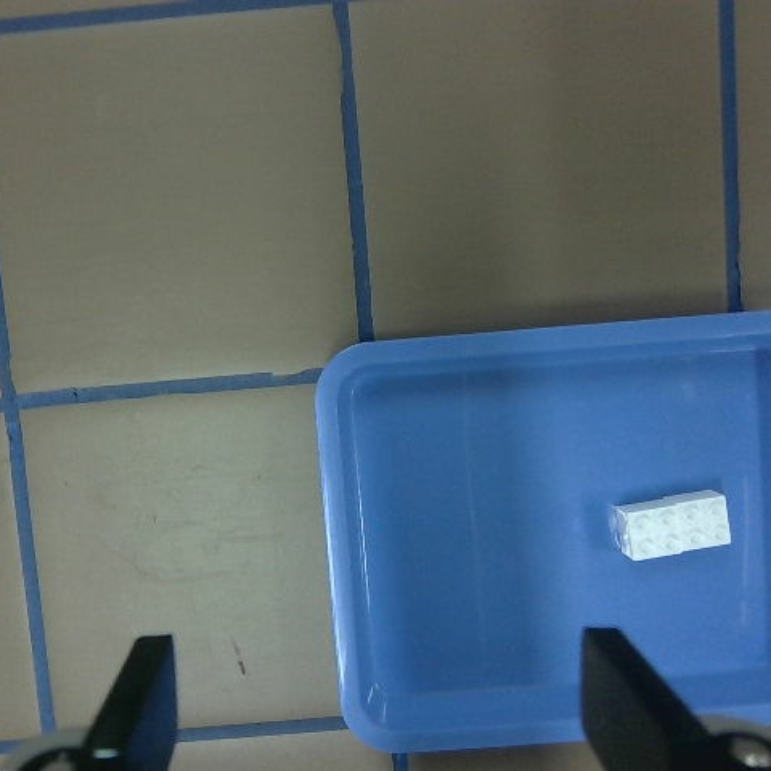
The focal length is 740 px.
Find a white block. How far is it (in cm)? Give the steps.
Location: (691, 521)
Edge pixels: (616, 535), (726, 515)
Apparent size = √((726 - 616)² + (535 - 515)²) = 112 px
Actual size ≈ 6.9 cm
Distance from the camera = focal length × actual size / apparent size = 740 × 6.9 / 112 = 45.6 cm
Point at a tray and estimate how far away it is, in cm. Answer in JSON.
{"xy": [481, 453], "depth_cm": 49.2}
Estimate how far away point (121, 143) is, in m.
0.48
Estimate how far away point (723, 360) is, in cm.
48.6
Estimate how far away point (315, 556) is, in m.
0.50
